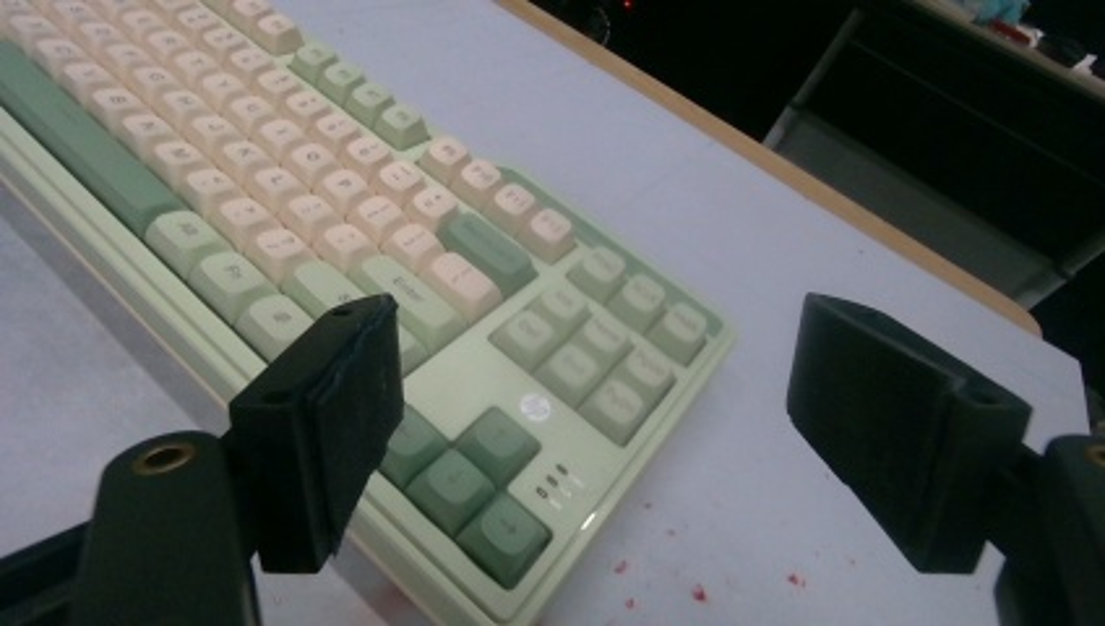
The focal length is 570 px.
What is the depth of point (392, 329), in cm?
9.4
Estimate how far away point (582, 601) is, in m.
0.17
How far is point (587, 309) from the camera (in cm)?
20.8
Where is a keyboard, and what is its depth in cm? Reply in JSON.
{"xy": [254, 189], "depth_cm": 20.4}
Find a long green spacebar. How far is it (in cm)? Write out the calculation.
Pixel: (97, 160)
Edge pixels: (57, 160), (95, 121)
Apparent size = sqrt((95 - 57)^2 + (160 - 121)^2) = 54 px
Real size: about 1.9 cm
Distance from the camera = focal length * real size / apparent size = 570 * 1.9 / 54 = 20.1 cm
